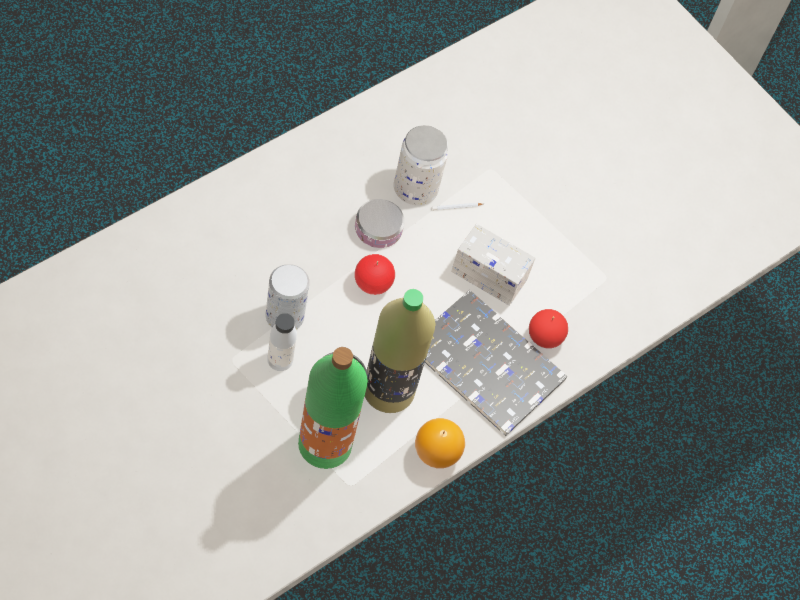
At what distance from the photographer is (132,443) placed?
2.546 meters

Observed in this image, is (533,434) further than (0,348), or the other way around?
(533,434)

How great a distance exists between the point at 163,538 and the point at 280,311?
0.415 meters

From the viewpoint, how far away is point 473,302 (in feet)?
8.981

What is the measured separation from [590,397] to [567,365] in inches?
34.75

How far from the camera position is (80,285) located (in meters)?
2.674

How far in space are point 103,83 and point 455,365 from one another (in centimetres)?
155.0

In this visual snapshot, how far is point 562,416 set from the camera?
354.7 centimetres

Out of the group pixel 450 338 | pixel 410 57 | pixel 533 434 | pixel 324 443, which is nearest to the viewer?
pixel 324 443

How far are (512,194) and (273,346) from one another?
1.869 feet

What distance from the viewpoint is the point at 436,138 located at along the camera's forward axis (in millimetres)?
2740

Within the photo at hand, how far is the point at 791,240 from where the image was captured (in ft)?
9.519

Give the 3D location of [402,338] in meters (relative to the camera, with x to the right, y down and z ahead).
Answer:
(0.004, 0.058, 2.419)

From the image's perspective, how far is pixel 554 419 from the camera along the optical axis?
3541 millimetres

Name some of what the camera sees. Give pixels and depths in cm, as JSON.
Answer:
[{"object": "can", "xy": [287, 294], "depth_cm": 257.5}, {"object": "bottle", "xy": [399, 352], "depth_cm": 244.4}]

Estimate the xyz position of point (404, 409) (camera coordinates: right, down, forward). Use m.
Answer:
(0.007, 0.181, 2.635)

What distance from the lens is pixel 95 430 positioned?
8.363 ft

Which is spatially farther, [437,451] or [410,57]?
[410,57]
